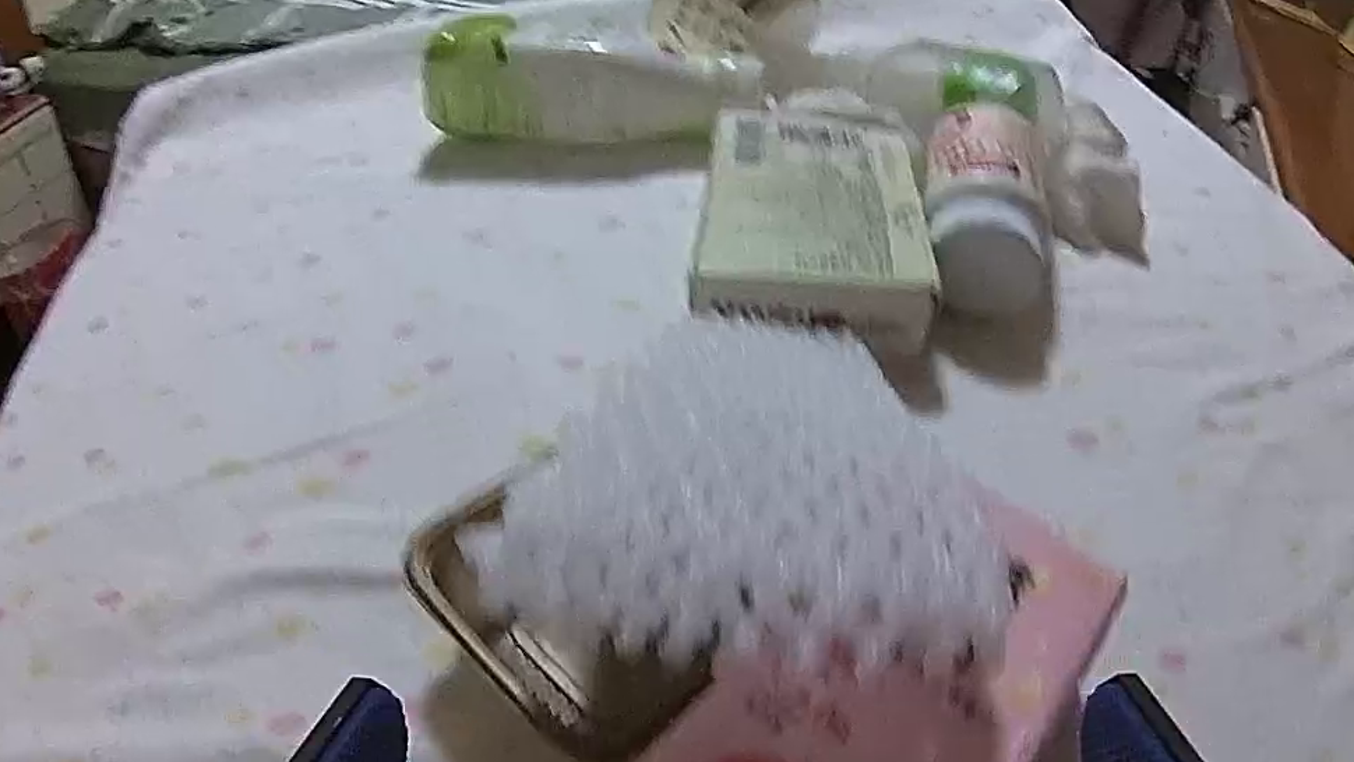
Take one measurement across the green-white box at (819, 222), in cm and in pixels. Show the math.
Real span ≈ 7.5 cm
Opposite edges: (703, 202), (929, 242)
Span in the image = √((929 − 703)² + (242 − 202)²) = 230 px
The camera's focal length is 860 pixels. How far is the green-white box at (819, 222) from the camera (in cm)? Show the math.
Depth = focal length × real span ÷ span in the image = 860 × 7.5 ÷ 230 = 28.0 cm
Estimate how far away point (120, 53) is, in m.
1.322
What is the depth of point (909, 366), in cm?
27.0
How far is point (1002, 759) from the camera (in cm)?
14.1
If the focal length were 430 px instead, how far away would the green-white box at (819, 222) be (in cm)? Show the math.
Depth = focal length × real span ÷ span in the image = 430 × 7.5 ÷ 230 = 14.0 cm
